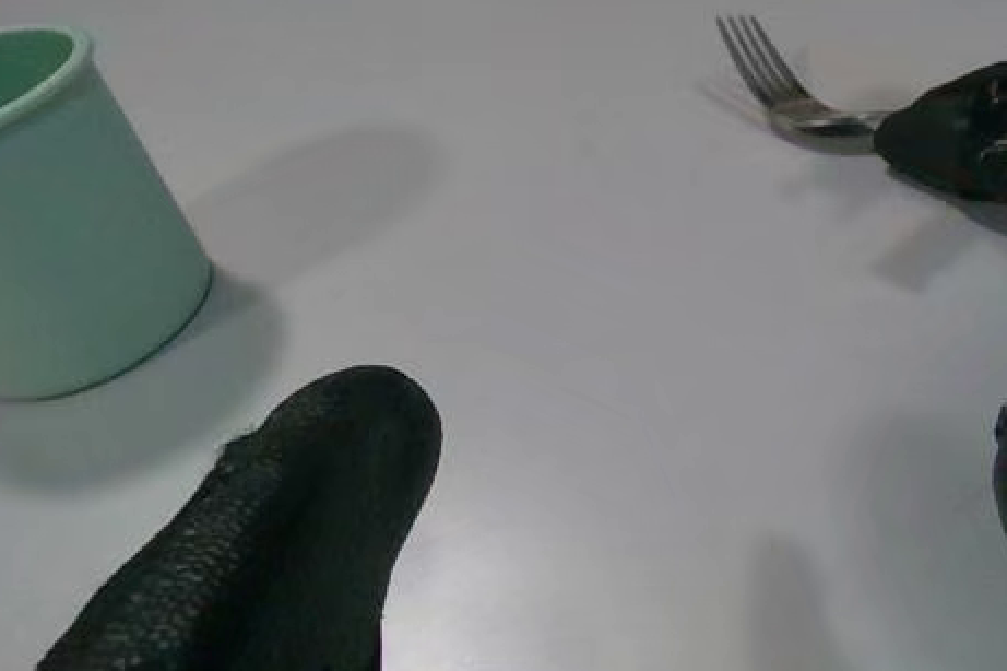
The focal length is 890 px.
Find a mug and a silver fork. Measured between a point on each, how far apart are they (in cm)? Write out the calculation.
Mug: pixel (70, 265), depth ≈ 22.3 cm
Silver fork: pixel (798, 116), depth ≈ 29.2 cm
Gap in the image plane ≈ 20.5 cm
Depth gap = 29.2 - 22.3 = 6.9 cm
Distance = √(gap in the image plane² + depth gap²) = √(20.5² + 6.9²) = 21.6 cm
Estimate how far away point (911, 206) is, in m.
0.254
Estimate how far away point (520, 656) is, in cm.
17.3
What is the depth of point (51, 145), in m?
0.209
